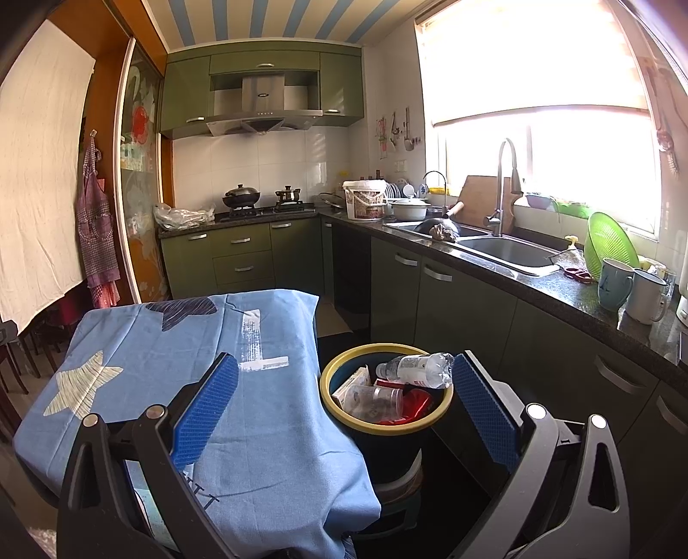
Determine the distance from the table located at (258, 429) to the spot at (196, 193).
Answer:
2.38 m
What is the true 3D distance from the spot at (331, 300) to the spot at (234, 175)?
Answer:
1.43 m
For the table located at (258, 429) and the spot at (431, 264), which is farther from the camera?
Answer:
The spot at (431, 264)
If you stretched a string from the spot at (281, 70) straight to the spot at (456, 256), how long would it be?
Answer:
2.09 m
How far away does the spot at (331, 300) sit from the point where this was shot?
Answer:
2.14 m
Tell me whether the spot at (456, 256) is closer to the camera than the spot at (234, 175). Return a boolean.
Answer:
True
